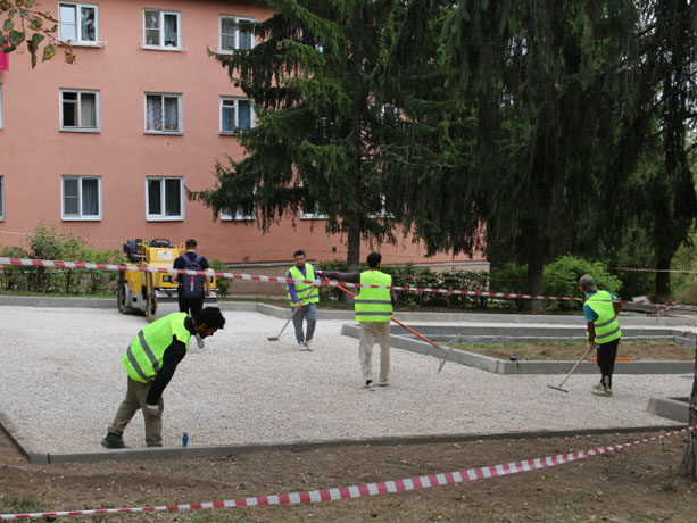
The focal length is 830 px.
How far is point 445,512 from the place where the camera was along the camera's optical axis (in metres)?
6.00

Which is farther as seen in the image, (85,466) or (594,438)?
(594,438)

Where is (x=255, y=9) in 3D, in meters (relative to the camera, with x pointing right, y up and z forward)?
(-3.31, 8.94, 29.58)

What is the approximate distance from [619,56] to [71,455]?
564cm

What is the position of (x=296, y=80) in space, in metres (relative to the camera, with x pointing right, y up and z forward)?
(-1.36, 4.70, 21.59)

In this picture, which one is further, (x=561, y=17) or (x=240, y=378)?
(x=240, y=378)

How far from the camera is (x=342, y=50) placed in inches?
899

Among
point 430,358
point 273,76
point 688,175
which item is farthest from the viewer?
point 273,76

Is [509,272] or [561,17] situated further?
[509,272]

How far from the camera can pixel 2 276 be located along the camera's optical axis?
21.9 metres

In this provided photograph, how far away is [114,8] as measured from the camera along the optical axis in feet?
91.3

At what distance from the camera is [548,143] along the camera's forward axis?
770 cm

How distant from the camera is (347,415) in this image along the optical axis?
9.35 m

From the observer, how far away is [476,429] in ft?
29.3

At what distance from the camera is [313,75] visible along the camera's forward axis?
73.0 ft

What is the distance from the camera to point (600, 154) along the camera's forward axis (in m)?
7.73

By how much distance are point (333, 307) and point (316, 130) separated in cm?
503

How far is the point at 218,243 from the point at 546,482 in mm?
23422

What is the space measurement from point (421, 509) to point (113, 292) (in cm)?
1844

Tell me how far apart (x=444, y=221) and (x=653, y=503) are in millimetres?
14390

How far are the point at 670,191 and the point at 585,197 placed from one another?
92 cm

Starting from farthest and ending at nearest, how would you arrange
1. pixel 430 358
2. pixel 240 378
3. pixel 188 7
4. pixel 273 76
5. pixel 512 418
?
pixel 188 7
pixel 273 76
pixel 430 358
pixel 240 378
pixel 512 418

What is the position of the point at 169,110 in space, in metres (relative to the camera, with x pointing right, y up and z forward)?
(-6.20, 5.23, 28.88)
